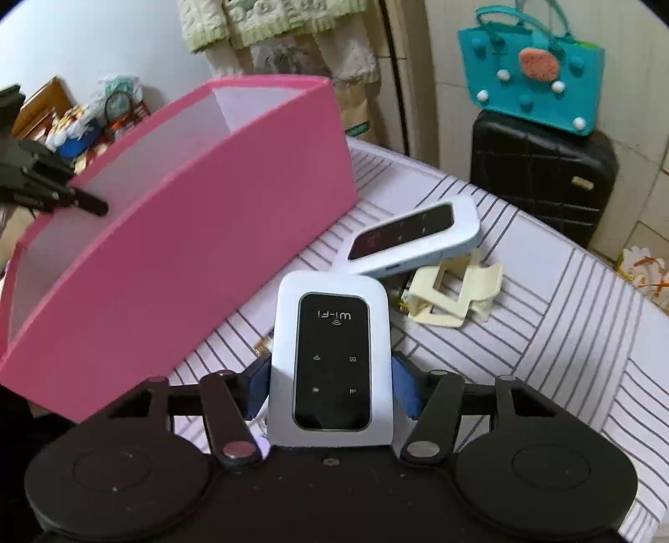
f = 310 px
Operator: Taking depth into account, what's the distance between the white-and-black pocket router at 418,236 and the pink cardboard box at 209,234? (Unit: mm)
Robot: 122
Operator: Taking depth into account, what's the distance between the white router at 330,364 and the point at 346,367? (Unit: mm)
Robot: 6
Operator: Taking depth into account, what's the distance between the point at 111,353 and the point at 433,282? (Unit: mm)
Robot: 203
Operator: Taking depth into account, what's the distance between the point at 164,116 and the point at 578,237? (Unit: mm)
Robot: 805
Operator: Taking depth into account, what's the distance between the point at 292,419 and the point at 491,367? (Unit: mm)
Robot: 116
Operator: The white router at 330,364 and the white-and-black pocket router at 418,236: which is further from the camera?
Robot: white-and-black pocket router
